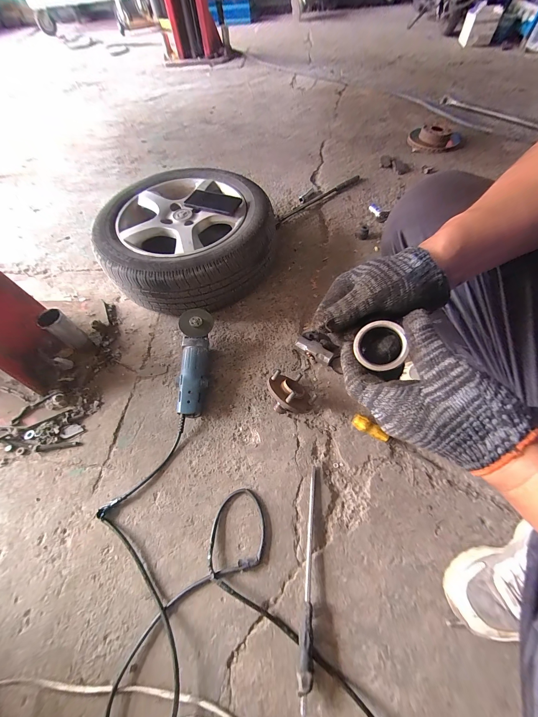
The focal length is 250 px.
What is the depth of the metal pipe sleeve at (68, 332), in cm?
65.0
